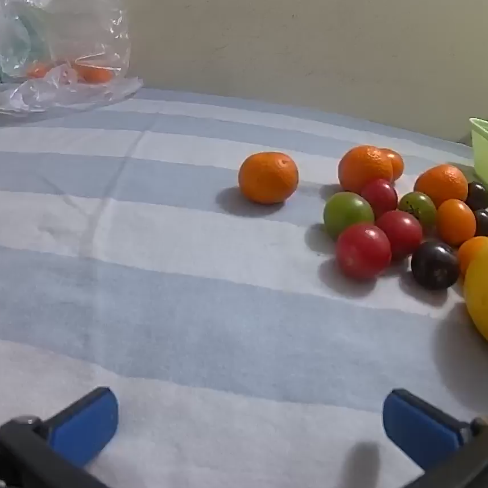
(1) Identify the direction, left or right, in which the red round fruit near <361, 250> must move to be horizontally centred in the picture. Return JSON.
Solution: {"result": "left"}
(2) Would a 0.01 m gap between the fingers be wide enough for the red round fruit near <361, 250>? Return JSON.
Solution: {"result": false}
